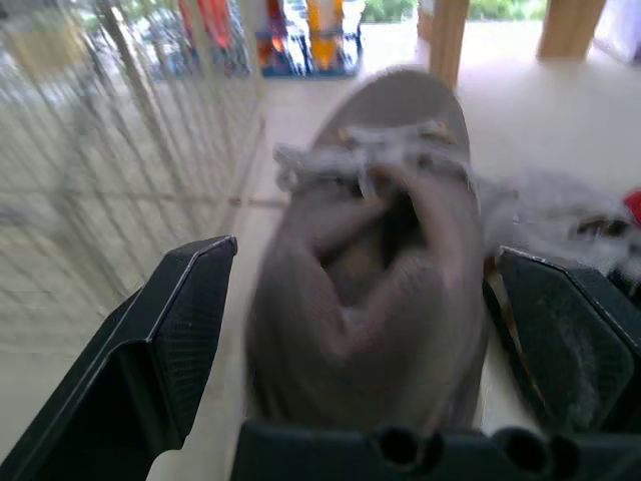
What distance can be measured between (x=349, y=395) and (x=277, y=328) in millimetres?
20

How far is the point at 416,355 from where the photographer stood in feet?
0.23

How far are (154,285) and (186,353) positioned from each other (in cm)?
1.4

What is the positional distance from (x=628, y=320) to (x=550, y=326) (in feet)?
0.05

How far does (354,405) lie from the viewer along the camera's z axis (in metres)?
0.07

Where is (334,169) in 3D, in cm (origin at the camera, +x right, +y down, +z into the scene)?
(0.4, -2.3, 12.3)

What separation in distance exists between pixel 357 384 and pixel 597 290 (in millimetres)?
48

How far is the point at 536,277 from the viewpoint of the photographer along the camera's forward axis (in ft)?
0.27

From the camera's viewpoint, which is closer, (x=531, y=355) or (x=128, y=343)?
(x=128, y=343)

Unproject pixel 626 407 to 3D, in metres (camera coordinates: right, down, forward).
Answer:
(0.049, 0.026, 0.061)

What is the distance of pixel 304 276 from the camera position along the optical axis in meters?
0.09

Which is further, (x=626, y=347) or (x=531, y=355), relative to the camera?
(x=531, y=355)

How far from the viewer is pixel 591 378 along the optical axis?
66mm

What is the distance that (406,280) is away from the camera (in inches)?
3.04

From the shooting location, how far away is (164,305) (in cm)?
6.6

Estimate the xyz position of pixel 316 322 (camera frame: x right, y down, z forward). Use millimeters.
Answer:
(-1, 16, 76)

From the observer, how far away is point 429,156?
12.1 cm

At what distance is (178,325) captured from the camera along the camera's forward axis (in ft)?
0.22

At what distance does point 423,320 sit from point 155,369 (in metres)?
0.05

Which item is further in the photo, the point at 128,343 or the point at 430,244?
the point at 430,244

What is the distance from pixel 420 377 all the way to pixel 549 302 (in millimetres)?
31
